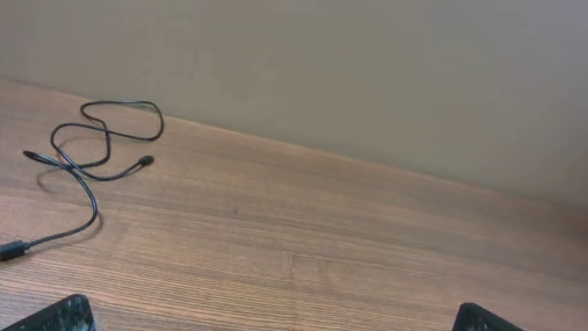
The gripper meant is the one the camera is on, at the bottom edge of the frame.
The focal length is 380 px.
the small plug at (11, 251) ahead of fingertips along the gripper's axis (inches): 6.8
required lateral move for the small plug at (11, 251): left
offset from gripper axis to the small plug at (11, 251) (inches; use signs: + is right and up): (-8.4, -4.2)
